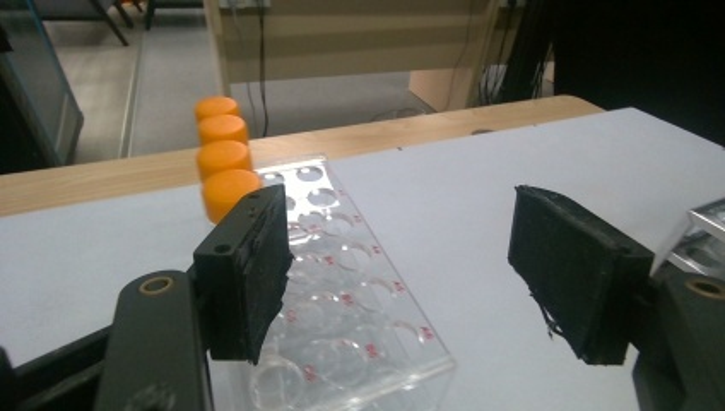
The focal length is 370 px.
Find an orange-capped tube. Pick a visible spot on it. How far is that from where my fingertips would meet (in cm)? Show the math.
Where the fingertips would meet: at (395, 211), depth ≈ 11.2 cm
Orange-capped tube: at (223, 154), depth ≈ 14.5 cm
Forward = object depth - fingertip depth = 14.5 - 11.2 = 3.3 cm
Right of the fingertips ≈ -6.4 cm
Down from the fingertips ≈ -2.2 cm
Straight-line distance = sqrt(forward^2 + right^2 + down^2) = sqrt(3.3^2 + (-6.4)^2 + (-2.2)^2) = 7.5 cm
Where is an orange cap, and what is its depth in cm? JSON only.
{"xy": [229, 184], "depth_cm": 12.7}
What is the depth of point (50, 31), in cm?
290.0
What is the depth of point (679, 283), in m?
0.065
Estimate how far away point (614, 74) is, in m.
1.165
